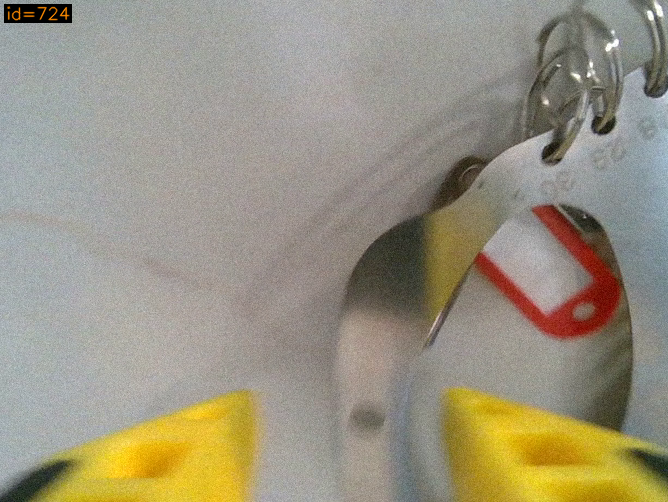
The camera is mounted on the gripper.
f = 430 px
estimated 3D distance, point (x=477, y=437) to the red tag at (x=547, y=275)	5 centimeters
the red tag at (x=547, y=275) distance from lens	11 centimeters
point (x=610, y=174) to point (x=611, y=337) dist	4 centimeters
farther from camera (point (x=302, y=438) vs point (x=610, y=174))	point (x=302, y=438)
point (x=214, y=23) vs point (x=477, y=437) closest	point (x=477, y=437)
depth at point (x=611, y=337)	11 centimeters
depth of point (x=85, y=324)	14 centimeters
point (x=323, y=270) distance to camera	12 centimeters
